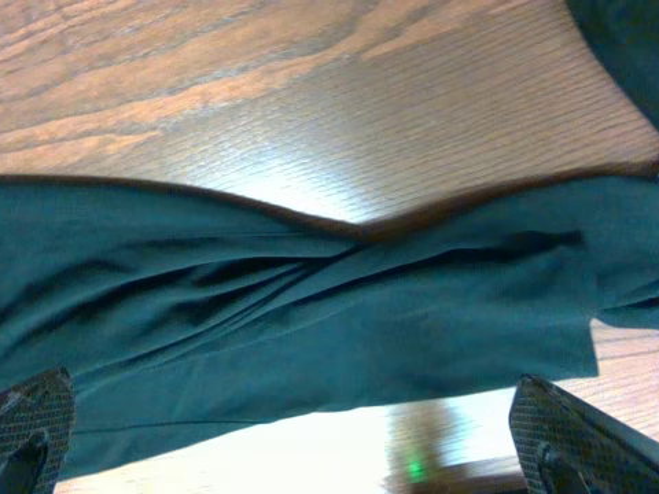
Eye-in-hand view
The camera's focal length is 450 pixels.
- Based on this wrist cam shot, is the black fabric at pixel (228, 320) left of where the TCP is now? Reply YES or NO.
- YES
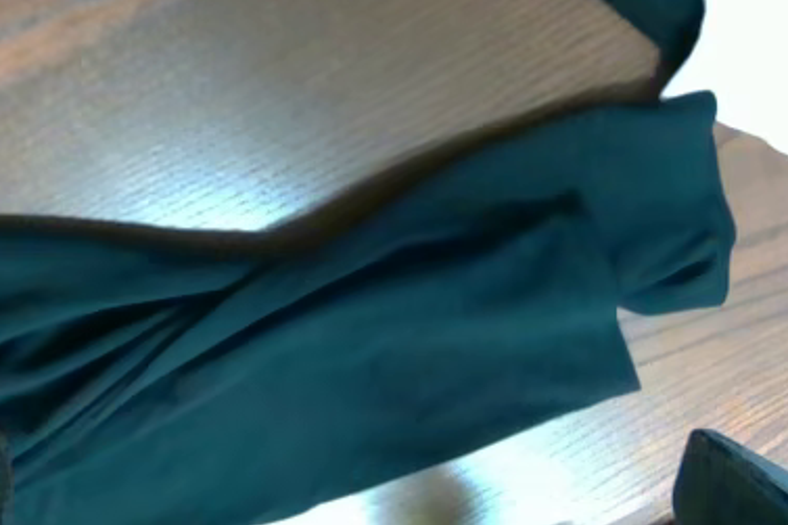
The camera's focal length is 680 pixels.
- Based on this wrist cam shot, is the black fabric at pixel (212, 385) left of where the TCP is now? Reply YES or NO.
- YES
